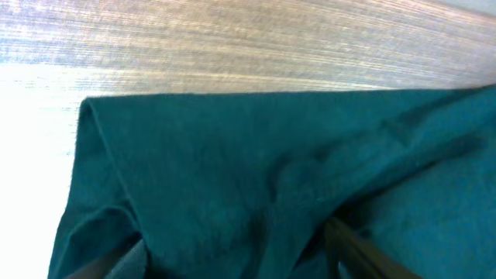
Estimate the distance between the fingertips and the cloth seen at [218, 174]. Measure in m. Digits only. 0.045
